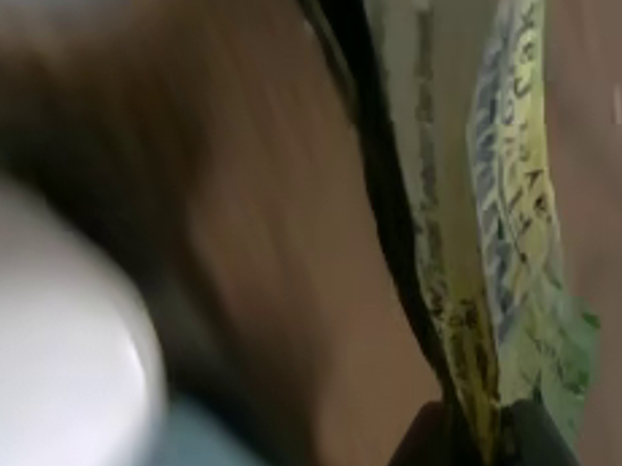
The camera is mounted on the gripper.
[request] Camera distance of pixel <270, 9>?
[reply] around 11.8 inches
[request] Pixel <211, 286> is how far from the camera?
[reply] around 12.1 inches
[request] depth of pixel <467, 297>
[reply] around 3.2 inches
